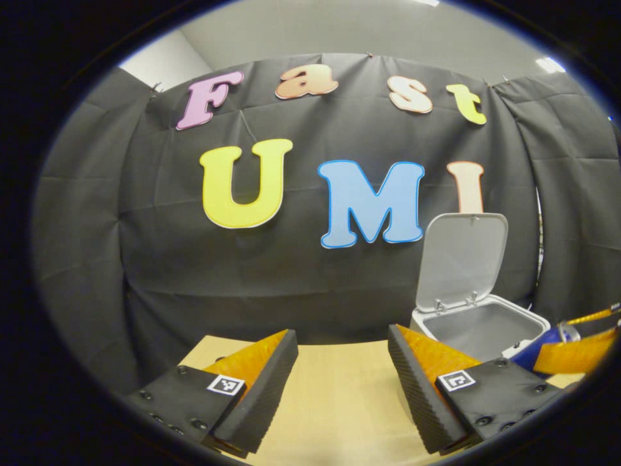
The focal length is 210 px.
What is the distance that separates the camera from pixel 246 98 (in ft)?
1.941

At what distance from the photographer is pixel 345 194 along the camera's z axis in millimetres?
565

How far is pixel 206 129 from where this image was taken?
2.007 feet

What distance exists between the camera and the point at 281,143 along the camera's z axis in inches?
23.31

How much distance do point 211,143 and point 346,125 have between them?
46.8 cm

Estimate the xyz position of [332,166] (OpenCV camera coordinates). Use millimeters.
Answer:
(60, -219, 565)

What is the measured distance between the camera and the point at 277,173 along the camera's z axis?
598 millimetres

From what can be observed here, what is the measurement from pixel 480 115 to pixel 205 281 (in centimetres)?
134.7

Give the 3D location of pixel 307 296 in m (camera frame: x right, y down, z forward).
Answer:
(-0.013, 0.224, 0.615)

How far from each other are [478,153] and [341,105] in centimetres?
55.7

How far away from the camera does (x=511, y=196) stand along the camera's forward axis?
0.504 meters

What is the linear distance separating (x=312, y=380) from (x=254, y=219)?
540mm

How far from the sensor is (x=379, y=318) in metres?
0.606

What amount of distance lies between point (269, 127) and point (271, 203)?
0.966 ft

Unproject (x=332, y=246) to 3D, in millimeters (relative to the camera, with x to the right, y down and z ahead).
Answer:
(63, 43, 579)

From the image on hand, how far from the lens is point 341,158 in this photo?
0.568 meters

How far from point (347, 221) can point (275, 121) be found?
0.444 metres

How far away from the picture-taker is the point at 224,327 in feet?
2.082
